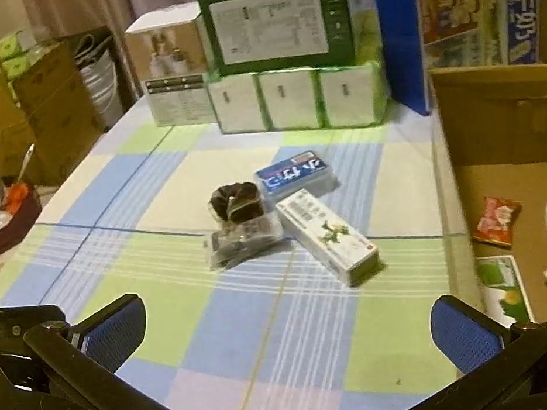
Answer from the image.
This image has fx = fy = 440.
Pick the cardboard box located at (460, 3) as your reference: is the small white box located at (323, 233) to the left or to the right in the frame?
Left

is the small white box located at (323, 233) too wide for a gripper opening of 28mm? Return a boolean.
True

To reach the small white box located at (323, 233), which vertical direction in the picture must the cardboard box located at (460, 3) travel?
Down

